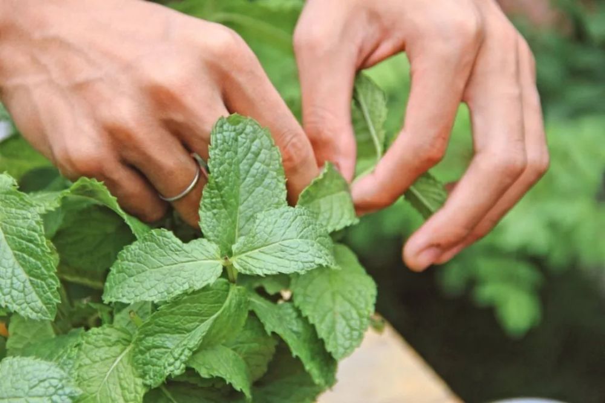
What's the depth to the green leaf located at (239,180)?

360 millimetres.

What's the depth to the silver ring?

382 millimetres.

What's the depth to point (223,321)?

347 millimetres.

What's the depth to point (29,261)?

336 millimetres.

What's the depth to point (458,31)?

414 millimetres.

